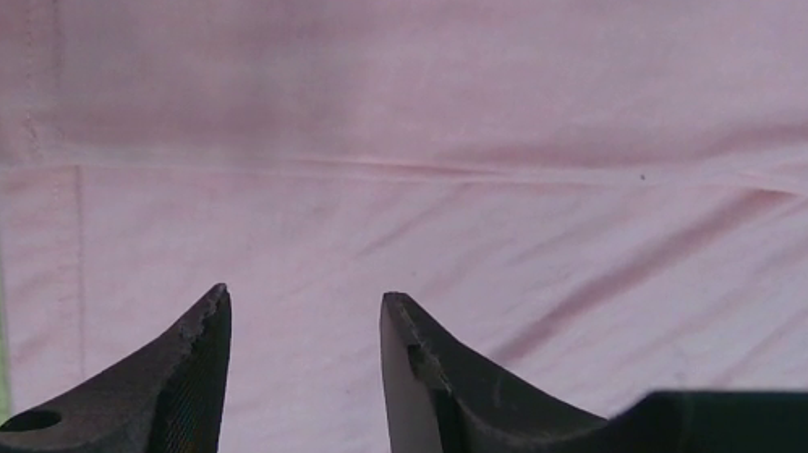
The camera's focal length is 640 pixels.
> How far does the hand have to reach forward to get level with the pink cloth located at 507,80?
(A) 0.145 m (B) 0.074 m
(B)
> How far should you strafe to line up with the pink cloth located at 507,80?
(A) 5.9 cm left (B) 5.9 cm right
(B)
